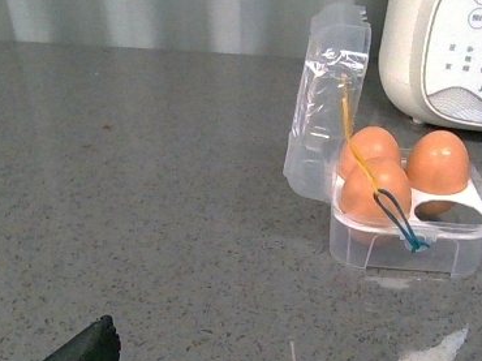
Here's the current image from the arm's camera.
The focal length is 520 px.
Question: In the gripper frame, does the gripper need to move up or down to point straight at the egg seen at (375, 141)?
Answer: Go down.

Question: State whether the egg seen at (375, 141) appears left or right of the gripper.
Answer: Right, no doubt.

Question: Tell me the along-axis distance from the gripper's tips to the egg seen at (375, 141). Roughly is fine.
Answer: About 24 centimetres.

